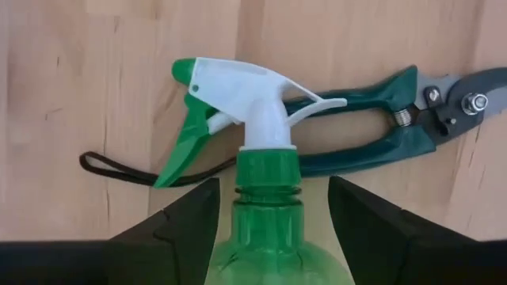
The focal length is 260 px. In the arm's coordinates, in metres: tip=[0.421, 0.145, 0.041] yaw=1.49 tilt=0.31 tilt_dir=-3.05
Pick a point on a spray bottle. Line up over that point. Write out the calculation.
Spray bottle: pixel (265, 214)
Spot straight below the gripper: (276, 187)
Offset right in the image ~ -0.005 m
Offset up in the image ~ -0.010 m
Image right, in the arm's axes = (cos(yaw), sin(yaw)) = (cos(1.49), sin(1.49)) = (0.081, 0.997)
Image up, in the arm's axes = (-sin(yaw), cos(yaw)) = (-0.997, 0.081)
Move = offset right * image right + offset up * image up = -0.005 * (0.081, 0.997) + (-0.010) * (-0.997, 0.081) = (0.010, -0.006) m
Target = tip + move = (0.421, 0.145) + (0.010, -0.006) = (0.431, 0.139) m
Distance to move = sqrt(0.010**2 + (-0.006)**2) = 0.012 m
Lined up already (within 0.02 m)? 0.012 < 0.02, so yes
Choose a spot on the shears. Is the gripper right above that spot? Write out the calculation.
Shears: pixel (402, 146)
Spot straight below the gripper: (276, 187)
Offset right in the image ~ 0.071 m
Offset up in the image ~ 0.016 m
Image right, in the arm's axes = (cos(yaw), sin(yaw)) = (cos(1.49), sin(1.49)) = (0.081, 0.997)
Image up, in the arm's axes = (-sin(yaw), cos(yaw)) = (-0.997, 0.081)
Move = offset right * image right + offset up * image up = 0.071 * (0.081, 0.997) + 0.016 * (-0.997, 0.081) = (-0.010, 0.072) m
Target = tip + move = (0.421, 0.145) + (-0.010, 0.072) = (0.411, 0.217) m
Distance to move = sqrt((-0.010)**2 + 0.072**2) = 0.073 m
Lined up (within 0.02 m)? 0.073 >= 0.02, so no
